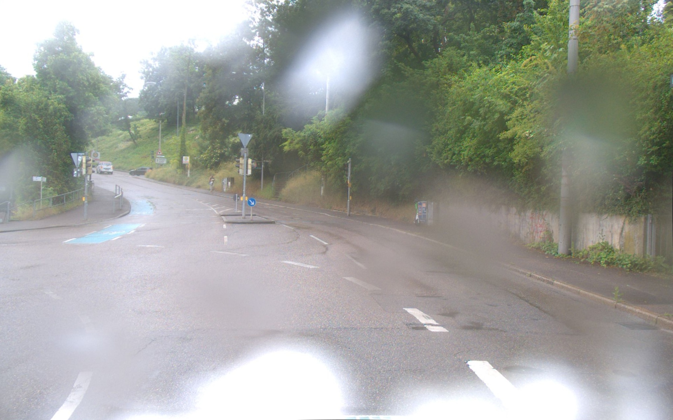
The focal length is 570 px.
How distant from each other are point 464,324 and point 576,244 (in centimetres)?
895

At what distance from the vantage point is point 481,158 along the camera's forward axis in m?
19.6

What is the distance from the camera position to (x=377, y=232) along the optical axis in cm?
2362

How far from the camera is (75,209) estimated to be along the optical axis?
3411 centimetres

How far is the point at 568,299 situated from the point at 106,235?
17.8 meters

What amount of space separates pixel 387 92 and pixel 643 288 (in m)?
22.2

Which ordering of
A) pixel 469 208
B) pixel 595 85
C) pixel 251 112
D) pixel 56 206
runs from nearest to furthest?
pixel 595 85, pixel 469 208, pixel 56 206, pixel 251 112

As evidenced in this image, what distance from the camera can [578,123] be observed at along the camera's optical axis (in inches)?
510

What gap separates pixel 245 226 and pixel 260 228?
1.31 meters

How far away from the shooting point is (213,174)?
58447 mm

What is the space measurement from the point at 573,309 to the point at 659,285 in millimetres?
2744

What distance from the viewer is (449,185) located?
25061 mm

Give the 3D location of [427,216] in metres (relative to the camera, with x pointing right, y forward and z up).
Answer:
(4.15, 27.30, -0.43)

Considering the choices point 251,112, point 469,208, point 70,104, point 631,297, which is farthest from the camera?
point 251,112

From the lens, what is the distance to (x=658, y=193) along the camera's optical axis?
12673mm

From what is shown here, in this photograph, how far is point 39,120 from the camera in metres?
32.6

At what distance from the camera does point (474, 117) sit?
19965mm

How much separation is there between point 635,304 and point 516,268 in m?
4.47

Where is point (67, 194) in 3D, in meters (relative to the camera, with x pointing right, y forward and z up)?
(-17.51, 36.11, 0.72)

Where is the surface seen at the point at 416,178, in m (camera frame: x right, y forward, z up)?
(3.64, 27.48, 1.32)

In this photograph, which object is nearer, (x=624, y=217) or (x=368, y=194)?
(x=624, y=217)

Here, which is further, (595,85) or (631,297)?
(595,85)

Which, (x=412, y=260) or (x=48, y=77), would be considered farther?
(x=48, y=77)
